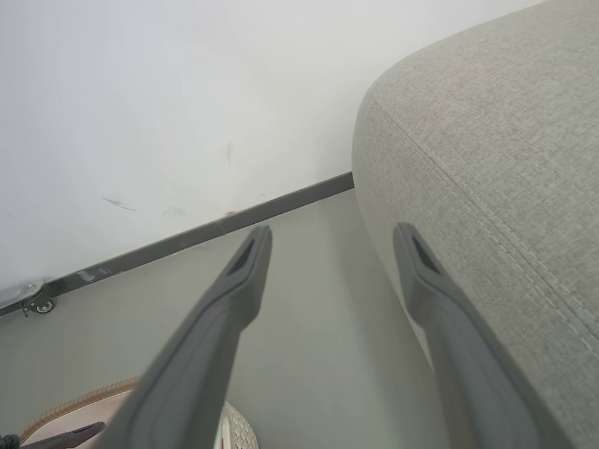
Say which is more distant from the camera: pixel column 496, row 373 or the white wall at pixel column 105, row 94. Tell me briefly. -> It would be the white wall at pixel column 105, row 94.
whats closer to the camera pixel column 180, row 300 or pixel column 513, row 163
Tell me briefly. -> Pixel column 513, row 163, by the look of it.
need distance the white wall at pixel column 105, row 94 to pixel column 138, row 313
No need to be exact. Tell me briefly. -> Just about 18 in.
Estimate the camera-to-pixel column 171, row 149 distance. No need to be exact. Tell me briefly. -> About 26 in.
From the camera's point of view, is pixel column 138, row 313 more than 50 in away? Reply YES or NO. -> NO.
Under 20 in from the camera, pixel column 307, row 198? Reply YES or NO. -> NO.
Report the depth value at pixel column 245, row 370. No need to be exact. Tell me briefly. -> I'd say 21 in.
